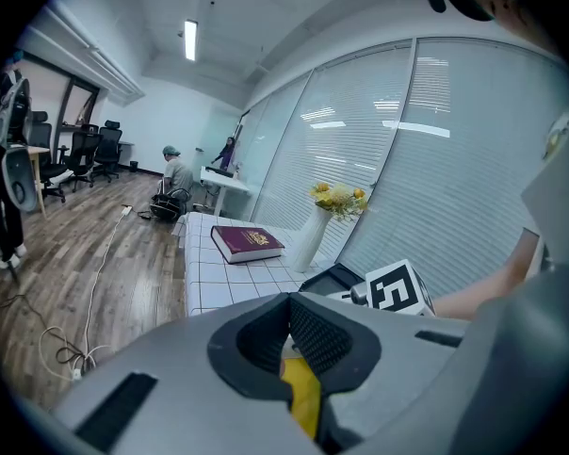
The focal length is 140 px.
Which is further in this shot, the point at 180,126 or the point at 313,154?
the point at 180,126

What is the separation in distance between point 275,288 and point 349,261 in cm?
45.1

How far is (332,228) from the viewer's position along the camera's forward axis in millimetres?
747

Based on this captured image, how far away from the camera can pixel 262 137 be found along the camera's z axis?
177.2cm

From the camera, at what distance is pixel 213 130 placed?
310.3 centimetres

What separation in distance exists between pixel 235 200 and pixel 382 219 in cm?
200.3

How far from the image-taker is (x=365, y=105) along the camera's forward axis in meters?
0.631

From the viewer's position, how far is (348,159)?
717mm

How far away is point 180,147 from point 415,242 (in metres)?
4.585

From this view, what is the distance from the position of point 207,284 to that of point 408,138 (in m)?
0.936

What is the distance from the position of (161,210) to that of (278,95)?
2390mm

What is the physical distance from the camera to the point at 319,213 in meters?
0.447

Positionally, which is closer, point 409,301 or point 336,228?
point 409,301

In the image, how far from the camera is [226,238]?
16.22 inches

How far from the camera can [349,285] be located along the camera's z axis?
0.383 m

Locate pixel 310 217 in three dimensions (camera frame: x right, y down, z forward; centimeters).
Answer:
(8.7, -3.5, 47.3)

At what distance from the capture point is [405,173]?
486 mm

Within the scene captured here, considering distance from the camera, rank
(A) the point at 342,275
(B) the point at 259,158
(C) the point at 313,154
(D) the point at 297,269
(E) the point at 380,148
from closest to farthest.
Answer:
(A) the point at 342,275 < (D) the point at 297,269 < (E) the point at 380,148 < (C) the point at 313,154 < (B) the point at 259,158

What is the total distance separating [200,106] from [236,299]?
4538 millimetres

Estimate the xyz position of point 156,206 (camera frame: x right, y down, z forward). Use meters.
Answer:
(-1.760, -0.278, 1.573)

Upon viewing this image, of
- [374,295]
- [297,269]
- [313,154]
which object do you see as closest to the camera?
[374,295]

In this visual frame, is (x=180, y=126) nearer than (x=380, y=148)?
No

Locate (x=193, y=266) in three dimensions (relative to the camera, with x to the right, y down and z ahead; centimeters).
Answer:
(-22.5, 9.7, 31.4)
